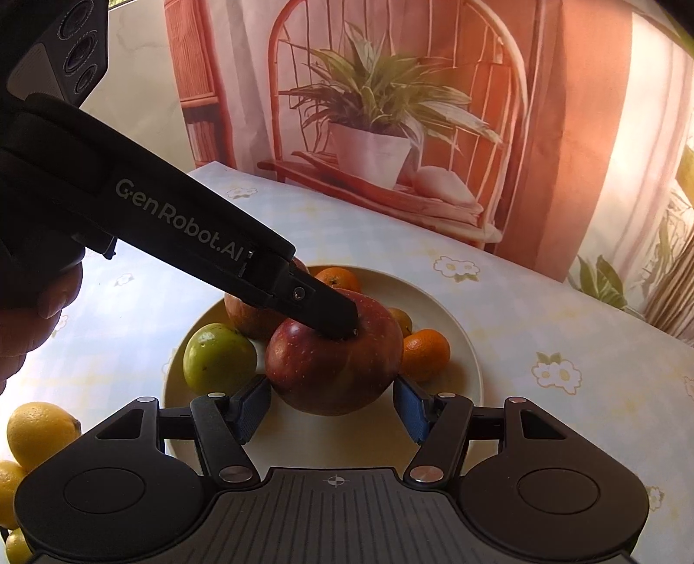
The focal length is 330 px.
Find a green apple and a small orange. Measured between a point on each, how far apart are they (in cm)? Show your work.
Green apple: at (220, 361), depth ≈ 17.6 cm
Small orange: at (427, 349), depth ≈ 18.3 cm
Difference in the image plane ≈ 12.0 cm
Depth difference = 18.3 - 17.6 = 0.7 cm
Distance = √(difference in the image plane² + depth difference²) = √(12.0² + 0.7²) = 12.0 cm
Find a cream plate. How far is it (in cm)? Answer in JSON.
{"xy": [290, 437], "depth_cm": 18.0}
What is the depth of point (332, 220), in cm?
35.8
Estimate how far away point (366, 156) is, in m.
0.441
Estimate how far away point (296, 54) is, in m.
0.382
